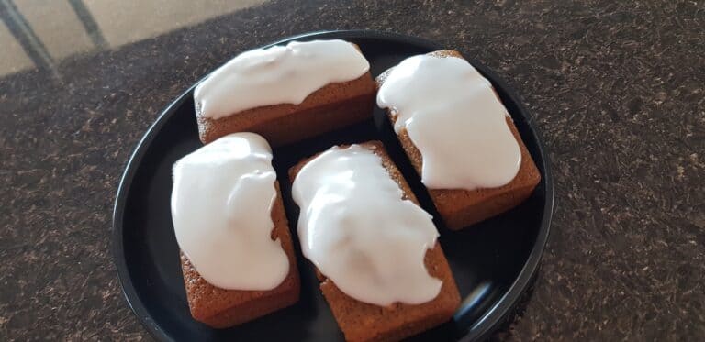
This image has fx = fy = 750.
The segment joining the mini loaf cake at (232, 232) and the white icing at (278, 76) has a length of 4 inches.
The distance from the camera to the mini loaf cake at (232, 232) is 14 inches.
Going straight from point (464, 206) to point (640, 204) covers 4 inches.
